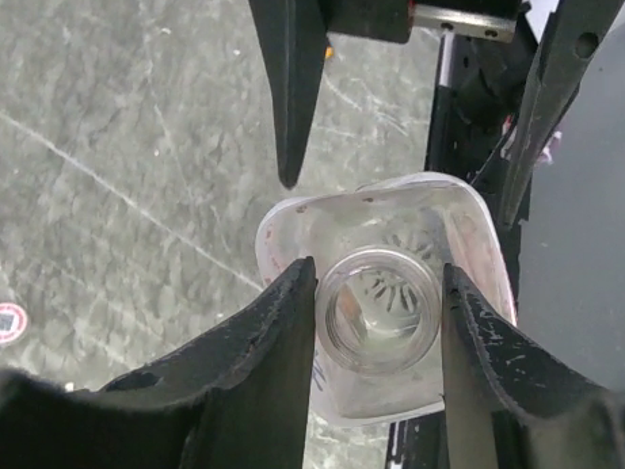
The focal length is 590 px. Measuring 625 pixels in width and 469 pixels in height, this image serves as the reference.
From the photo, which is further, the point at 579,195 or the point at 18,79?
the point at 579,195

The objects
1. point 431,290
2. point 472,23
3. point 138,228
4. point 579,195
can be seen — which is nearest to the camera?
point 431,290

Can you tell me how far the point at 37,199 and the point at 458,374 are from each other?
1.558 feet

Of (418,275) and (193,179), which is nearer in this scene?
(418,275)

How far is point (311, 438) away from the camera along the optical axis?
19.62 inches

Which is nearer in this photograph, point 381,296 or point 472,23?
point 381,296

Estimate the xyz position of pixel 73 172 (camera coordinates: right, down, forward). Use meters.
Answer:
(-0.194, -0.052, 0.520)

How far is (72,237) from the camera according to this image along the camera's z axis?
50.3 centimetres

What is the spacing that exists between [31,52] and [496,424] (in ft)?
1.890

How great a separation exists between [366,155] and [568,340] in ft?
0.940

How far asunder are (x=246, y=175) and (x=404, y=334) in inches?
16.11

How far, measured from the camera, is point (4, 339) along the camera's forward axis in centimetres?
46.1

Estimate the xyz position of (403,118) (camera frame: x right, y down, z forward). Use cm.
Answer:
(9.9, -12.5, 61.9)

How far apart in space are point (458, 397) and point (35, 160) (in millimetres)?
491

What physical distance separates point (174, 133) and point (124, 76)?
0.226ft

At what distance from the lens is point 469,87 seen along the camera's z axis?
0.604m

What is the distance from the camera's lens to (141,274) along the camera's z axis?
507 millimetres

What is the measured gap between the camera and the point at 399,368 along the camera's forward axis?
0.164 m

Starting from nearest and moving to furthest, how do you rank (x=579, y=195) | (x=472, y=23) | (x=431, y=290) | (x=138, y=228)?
(x=431, y=290)
(x=472, y=23)
(x=138, y=228)
(x=579, y=195)

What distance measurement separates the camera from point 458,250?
172 mm

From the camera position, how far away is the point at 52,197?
50.9 centimetres

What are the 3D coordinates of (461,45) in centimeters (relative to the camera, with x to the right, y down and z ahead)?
(17.7, -22.4, 66.6)

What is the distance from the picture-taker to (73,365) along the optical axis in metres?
0.475
